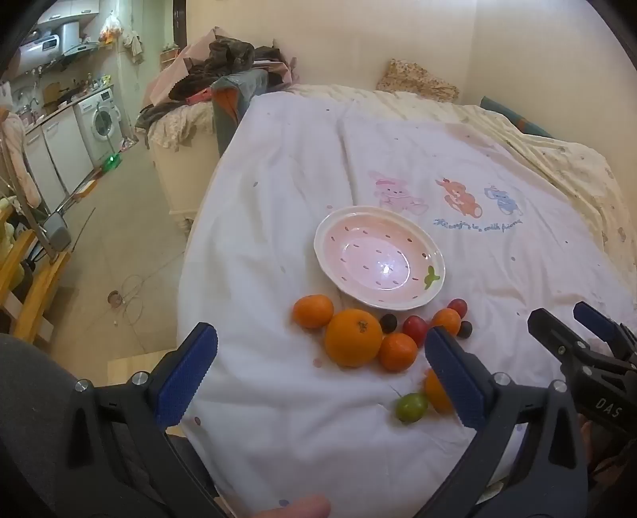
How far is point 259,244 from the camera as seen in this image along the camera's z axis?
1.067 ft

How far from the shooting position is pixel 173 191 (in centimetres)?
88.3

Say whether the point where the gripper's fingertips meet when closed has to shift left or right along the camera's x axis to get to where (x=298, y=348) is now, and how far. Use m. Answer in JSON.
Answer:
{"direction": "left", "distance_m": 0.023}

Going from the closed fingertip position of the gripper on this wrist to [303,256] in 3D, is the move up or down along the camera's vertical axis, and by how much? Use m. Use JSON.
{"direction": "up", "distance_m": 0.034}

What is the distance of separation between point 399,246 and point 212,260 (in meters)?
0.292

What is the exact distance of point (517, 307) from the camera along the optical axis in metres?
0.300

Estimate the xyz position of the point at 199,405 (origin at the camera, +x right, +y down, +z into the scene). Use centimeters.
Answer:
(-12.3, 15.2, 19.4)

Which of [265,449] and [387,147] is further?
[387,147]

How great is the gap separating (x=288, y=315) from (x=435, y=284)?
0.673 feet

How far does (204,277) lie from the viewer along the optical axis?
0.316 metres

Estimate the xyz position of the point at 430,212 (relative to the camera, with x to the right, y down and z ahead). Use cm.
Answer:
(21.8, -8.7, 44.8)

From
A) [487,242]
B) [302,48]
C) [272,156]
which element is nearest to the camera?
[487,242]

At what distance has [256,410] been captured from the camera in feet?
0.643

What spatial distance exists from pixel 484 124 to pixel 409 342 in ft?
4.110

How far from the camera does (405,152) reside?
62.2 centimetres

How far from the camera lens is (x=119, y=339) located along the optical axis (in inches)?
26.49

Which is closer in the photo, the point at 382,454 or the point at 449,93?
the point at 382,454

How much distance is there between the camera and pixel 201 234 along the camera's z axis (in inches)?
14.58

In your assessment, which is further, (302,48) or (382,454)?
(302,48)

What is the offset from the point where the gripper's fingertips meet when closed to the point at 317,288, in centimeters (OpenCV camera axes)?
(-0.3, 0.6, 17.6)

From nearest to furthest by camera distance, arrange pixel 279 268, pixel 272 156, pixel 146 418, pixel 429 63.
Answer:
pixel 146 418 → pixel 279 268 → pixel 272 156 → pixel 429 63

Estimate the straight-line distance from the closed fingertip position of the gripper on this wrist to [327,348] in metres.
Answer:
0.127

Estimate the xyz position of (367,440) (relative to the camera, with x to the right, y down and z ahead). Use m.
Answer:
(0.044, 0.174, 0.180)

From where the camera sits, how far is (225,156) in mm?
455

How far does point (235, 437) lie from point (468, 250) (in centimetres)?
44.3

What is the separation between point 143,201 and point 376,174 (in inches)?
56.44

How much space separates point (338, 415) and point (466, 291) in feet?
0.853
